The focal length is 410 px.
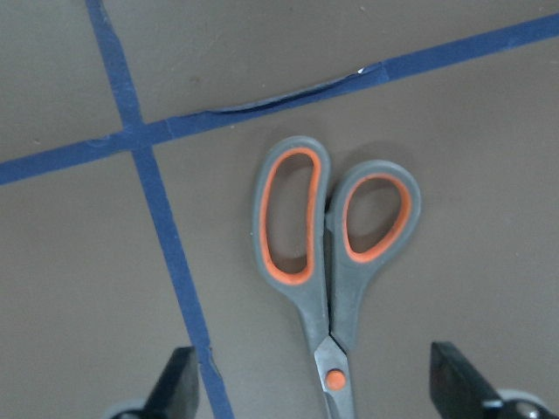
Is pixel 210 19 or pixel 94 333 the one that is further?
pixel 94 333

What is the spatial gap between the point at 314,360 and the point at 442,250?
0.279ft

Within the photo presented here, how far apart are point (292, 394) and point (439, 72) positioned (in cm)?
17.5

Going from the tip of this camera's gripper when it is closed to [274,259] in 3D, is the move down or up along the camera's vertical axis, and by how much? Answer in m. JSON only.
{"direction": "up", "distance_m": 0.034}

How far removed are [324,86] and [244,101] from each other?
3.8cm

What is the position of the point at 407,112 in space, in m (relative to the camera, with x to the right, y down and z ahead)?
(0.059, -0.046, 0.190)

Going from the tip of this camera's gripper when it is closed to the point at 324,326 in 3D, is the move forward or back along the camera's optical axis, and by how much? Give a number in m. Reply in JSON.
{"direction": "forward", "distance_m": 0.037}

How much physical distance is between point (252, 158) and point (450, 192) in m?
0.096

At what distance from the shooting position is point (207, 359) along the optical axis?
20.6 centimetres

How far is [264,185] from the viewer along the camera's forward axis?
7.50 inches

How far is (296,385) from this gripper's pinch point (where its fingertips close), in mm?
58

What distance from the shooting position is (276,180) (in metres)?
0.192

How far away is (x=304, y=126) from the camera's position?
0.190 m

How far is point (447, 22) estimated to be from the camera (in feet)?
0.604

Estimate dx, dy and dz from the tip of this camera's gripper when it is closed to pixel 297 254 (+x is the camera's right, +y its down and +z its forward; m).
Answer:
(-0.004, -0.036, 0.038)

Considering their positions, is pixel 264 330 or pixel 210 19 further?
pixel 264 330

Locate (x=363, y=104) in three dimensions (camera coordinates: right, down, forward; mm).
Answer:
(39, -50, 189)

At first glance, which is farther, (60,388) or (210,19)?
(60,388)

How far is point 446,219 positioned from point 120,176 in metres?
0.158

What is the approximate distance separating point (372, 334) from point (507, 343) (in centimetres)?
7.1

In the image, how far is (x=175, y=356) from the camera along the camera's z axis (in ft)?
0.455

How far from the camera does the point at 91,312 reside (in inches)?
7.89

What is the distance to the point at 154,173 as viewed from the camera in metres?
0.191

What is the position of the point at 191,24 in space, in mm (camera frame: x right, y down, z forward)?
(-40, -84, 182)

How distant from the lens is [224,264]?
199 mm
